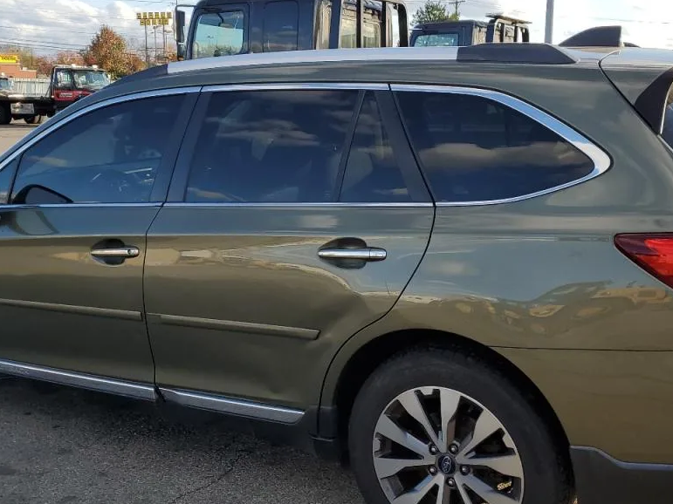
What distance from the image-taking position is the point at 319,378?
10.3 feet

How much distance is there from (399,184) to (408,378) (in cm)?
68

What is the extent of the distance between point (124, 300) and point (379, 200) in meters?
1.23

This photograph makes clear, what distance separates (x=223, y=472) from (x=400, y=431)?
113 centimetres

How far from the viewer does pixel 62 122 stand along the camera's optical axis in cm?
393

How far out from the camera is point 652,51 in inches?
126

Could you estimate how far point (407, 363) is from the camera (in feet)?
9.57

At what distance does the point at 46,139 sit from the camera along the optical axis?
400 cm

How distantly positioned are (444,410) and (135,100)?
1957mm

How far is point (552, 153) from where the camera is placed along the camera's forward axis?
2.75 metres

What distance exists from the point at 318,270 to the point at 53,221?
4.72ft

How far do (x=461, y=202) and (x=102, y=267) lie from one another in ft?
5.29

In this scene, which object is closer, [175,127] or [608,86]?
[608,86]

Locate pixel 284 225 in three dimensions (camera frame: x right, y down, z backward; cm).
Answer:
(-19, -10, -314)

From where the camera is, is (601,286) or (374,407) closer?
(601,286)

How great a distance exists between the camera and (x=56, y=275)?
3770 millimetres

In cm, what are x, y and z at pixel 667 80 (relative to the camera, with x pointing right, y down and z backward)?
(105, -54, -270)

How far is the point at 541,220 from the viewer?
2671 mm

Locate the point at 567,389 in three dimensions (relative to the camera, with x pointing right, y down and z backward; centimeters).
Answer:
(72, 43, -262)

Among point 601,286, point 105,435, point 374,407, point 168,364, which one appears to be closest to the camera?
point 601,286

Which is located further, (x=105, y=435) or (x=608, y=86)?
(x=105, y=435)

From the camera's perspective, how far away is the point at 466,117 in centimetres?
292

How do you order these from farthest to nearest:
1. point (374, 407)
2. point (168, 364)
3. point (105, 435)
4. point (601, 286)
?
point (105, 435) → point (168, 364) → point (374, 407) → point (601, 286)
